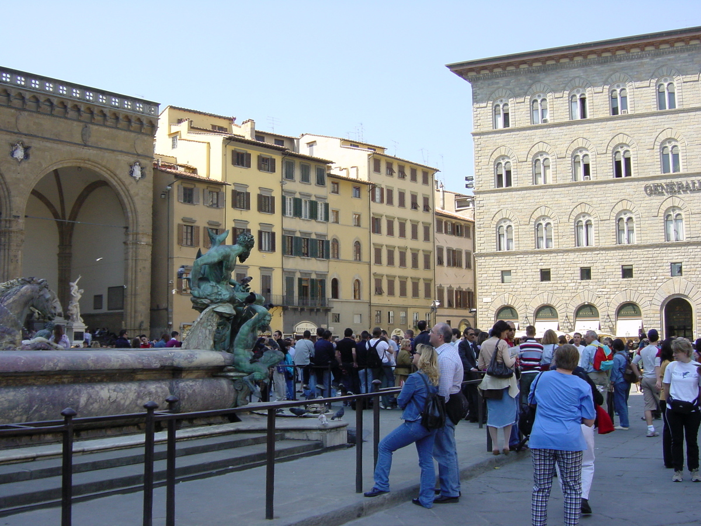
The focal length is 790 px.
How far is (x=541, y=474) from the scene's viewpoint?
5.46 meters

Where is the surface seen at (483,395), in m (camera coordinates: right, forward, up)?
(1.54, 9.12, -1.53)

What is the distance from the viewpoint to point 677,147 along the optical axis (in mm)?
42906

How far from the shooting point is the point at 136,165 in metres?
42.7

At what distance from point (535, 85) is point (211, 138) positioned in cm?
1931

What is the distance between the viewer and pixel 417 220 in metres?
60.2

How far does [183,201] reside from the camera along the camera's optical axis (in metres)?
44.2

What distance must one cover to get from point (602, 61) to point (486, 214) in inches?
422

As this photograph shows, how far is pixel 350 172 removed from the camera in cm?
5700

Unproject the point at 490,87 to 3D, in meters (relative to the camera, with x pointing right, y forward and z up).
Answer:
(8.35, 46.78, 10.43)

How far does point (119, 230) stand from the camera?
43875 millimetres

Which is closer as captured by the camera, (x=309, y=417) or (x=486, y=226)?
(x=309, y=417)

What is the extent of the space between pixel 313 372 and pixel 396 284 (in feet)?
141

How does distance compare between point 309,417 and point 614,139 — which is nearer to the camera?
point 309,417

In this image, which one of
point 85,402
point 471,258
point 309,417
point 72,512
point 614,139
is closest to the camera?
point 72,512

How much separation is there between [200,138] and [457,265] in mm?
25860

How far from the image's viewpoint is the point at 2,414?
6.82 metres

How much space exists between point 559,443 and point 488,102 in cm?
4320

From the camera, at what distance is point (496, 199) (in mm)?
46500

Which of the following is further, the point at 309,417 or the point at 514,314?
the point at 514,314

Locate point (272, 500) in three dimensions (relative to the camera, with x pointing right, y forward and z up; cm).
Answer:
(-56, 563, -170)

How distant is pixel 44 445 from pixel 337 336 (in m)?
43.2

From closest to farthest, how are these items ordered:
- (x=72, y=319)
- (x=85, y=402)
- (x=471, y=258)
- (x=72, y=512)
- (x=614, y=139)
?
(x=72, y=512) < (x=85, y=402) < (x=72, y=319) < (x=614, y=139) < (x=471, y=258)
